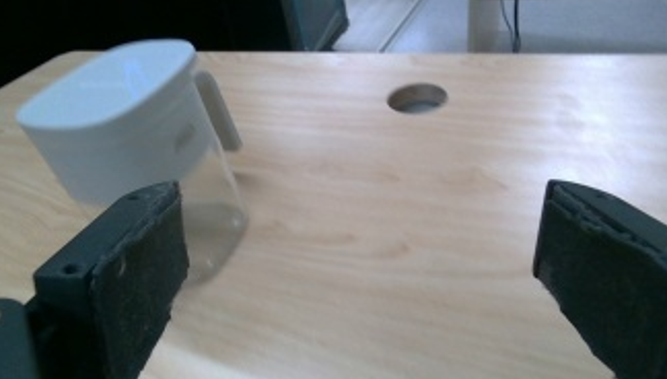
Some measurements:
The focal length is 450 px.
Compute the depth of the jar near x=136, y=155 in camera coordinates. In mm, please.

approx. 209 mm

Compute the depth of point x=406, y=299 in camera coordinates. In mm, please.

approx. 229 mm

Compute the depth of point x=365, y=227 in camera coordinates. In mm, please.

approx. 272 mm

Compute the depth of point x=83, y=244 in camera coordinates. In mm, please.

approx. 70 mm

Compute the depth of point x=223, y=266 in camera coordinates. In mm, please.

approx. 268 mm

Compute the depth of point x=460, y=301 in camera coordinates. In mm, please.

approx. 222 mm

